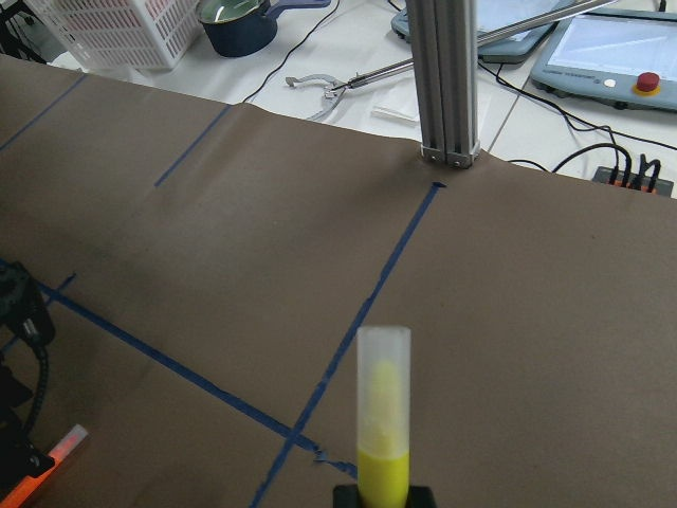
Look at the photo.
Q1. Compute the depth of the yellow pen located at (382, 422) in camera coordinates. Tell me briefly.
A1. About 5.2 inches.

Q2. Say which is more distant from the camera: the spot at pixel (57, 340) or the spot at pixel (490, 411). Tell me briefly.
A2. My answer is the spot at pixel (57, 340).

Q3. How much distance lies between the yellow pen located at (382, 422) and the spot at pixel (395, 155), point to point? Tell me briefly.
A3. Around 21.9 inches, point to point.

Q4. how far behind the spot at pixel (395, 155), depth-wise, is the spot at pixel (360, 41)? Tell me briefly.
A4. The gap is 14.6 inches.

Q5. What's the as-the-crow-flies distance from the spot at pixel (360, 41) to the spot at pixel (49, 437)? Tell me briefly.
A5. It comes to 35.0 inches.

Q6. From where this photo was taken, how far away is the spot at pixel (25, 65)? Tell me briefly.
A6. The depth is 43.2 inches.

Q7. How far off is the spot at pixel (49, 437) from whoever took this picture? Tell me briefly.
A7. 20.8 inches.

Q8. depth of the spot at pixel (661, 239)
Tell me briefly.
A8. About 19.6 inches.

